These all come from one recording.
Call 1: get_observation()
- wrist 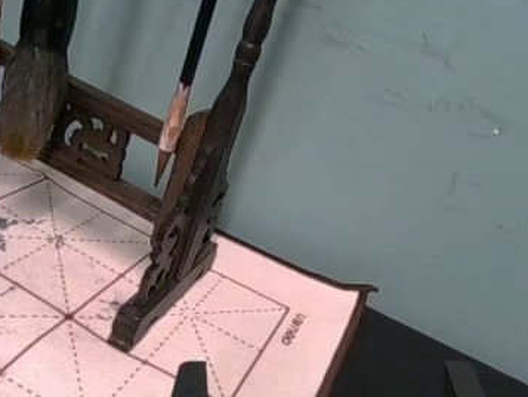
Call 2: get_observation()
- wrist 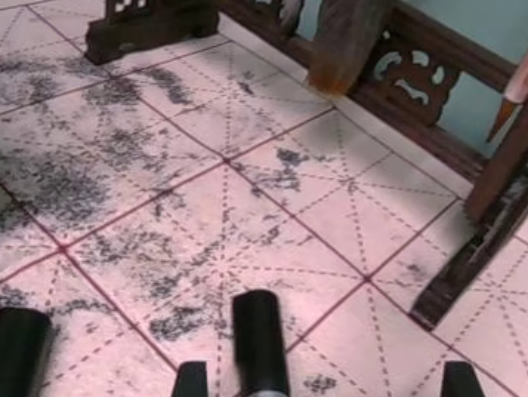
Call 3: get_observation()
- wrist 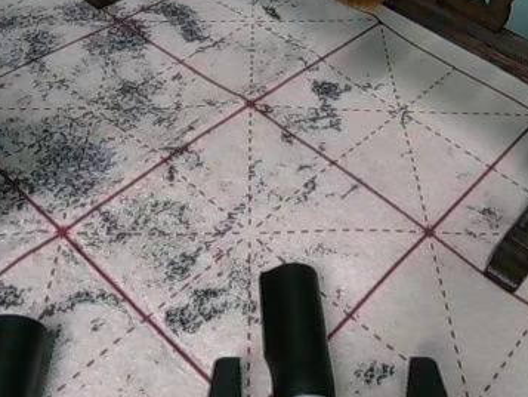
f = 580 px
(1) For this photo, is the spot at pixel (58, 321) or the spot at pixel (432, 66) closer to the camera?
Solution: The spot at pixel (58, 321).
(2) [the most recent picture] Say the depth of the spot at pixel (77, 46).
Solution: ~29.6 cm.
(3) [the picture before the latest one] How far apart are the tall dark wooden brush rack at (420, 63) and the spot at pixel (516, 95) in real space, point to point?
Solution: ~5.8 cm.
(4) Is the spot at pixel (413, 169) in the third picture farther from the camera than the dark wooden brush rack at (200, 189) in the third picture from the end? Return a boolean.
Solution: False
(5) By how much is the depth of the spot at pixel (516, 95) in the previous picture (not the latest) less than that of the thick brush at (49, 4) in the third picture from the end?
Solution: 6.5 cm.
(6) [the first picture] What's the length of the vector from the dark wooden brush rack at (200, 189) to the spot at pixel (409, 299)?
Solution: ~19.9 cm.
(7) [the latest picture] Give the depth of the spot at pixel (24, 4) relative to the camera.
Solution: ~31.7 cm.
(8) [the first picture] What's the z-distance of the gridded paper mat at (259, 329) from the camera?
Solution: ~36.3 cm.
